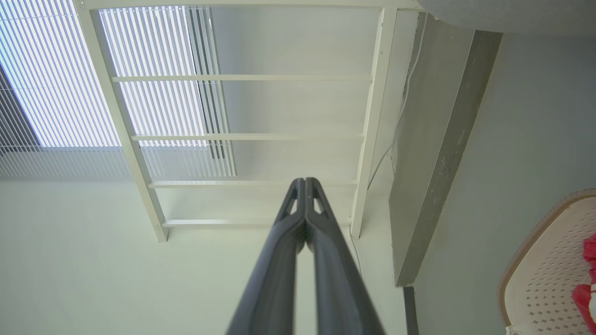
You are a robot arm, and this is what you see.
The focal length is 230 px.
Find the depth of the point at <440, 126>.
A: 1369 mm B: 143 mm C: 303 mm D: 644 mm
D
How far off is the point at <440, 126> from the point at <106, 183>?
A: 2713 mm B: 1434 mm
B
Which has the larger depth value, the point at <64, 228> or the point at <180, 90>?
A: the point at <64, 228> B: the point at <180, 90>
A
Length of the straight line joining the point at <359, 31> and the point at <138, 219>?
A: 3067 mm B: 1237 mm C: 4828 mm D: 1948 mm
B
